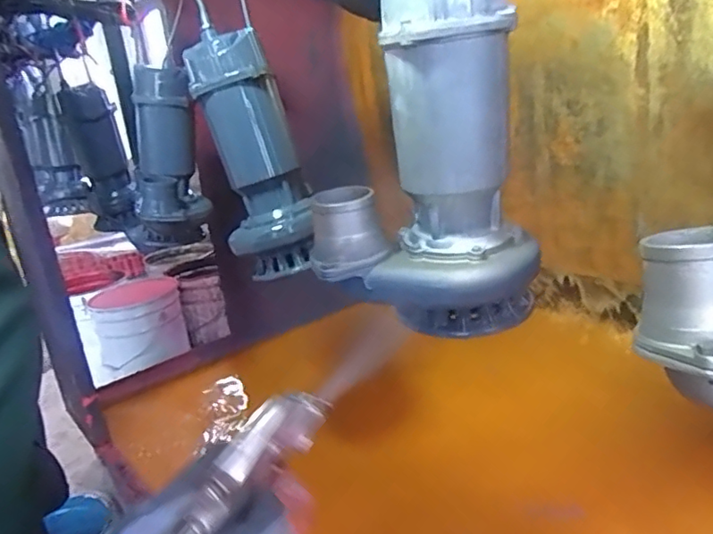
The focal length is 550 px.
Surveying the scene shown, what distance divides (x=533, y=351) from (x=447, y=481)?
19.20 inches

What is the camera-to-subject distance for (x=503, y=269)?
578 mm

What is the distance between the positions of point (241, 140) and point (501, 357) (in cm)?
93.9

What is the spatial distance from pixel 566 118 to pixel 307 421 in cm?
117.3

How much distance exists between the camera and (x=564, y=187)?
4.511 ft

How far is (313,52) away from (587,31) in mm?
912

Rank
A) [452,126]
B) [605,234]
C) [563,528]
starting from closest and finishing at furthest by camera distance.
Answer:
[452,126] < [563,528] < [605,234]

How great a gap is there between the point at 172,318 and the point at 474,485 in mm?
1151

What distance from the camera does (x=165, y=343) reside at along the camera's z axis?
5.878 ft

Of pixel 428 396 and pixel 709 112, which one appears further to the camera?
pixel 428 396

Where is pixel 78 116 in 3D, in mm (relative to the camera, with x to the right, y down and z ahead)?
(-716, -387, 1422)

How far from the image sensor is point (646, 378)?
4.506 feet

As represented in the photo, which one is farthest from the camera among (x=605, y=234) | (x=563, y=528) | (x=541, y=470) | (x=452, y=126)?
(x=605, y=234)

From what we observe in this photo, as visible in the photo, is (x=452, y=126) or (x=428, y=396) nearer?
(x=452, y=126)

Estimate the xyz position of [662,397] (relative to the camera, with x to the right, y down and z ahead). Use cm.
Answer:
(72.7, 31.1, 131.4)

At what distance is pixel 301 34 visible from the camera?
1.81 metres

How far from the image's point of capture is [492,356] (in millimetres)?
1482

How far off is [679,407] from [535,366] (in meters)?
0.33

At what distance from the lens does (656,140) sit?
117.7cm

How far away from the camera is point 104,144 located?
56.91 inches

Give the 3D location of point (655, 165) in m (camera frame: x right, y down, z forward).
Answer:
(0.645, -0.219, 1.193)

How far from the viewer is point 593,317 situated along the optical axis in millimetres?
1595
